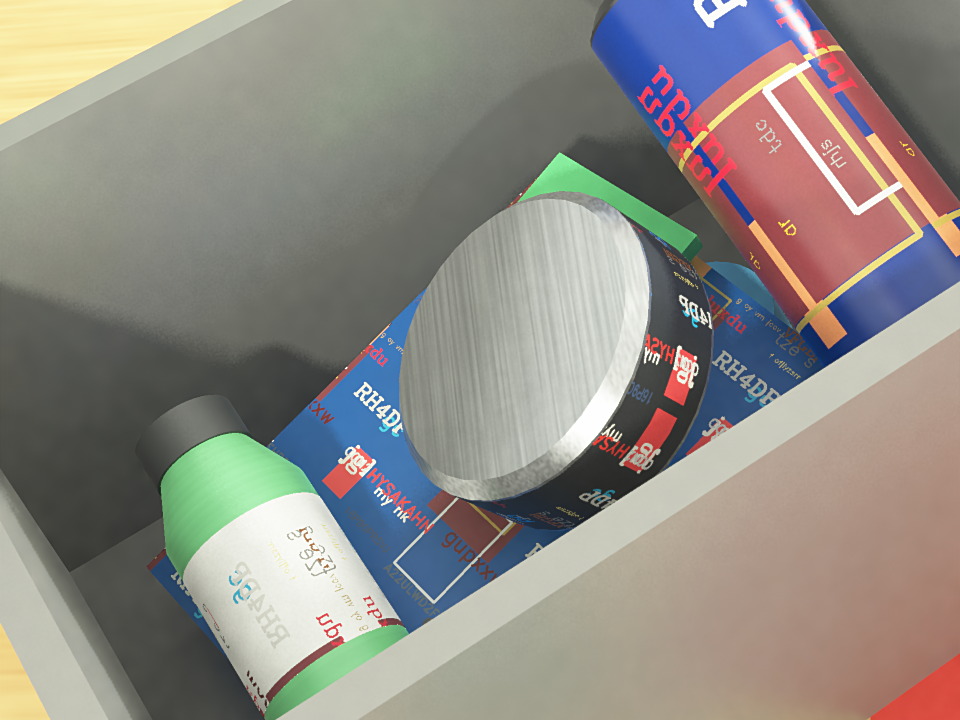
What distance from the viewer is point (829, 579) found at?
0.384m

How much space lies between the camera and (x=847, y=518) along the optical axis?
1.203ft

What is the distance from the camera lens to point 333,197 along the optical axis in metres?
0.488

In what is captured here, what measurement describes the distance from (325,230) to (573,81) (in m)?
0.093

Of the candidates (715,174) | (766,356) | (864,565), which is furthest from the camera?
(766,356)

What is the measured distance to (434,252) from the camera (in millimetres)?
530

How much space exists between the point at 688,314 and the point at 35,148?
172 millimetres

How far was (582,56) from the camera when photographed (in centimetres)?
50.9

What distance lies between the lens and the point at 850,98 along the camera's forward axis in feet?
1.350

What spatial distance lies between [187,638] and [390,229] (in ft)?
0.472

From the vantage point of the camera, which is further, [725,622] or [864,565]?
[864,565]

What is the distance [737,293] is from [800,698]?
0.115 meters

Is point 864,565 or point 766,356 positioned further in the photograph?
point 766,356

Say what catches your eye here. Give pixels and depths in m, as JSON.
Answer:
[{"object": "can", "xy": [555, 361], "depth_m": 0.398}]

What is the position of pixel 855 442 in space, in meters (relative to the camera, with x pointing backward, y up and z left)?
(-0.343, -0.018, -0.080)

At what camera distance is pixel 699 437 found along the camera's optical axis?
44.8cm

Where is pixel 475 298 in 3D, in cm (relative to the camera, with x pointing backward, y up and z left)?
(-42.7, 1.6, 0.1)

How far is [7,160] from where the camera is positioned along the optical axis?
414 mm
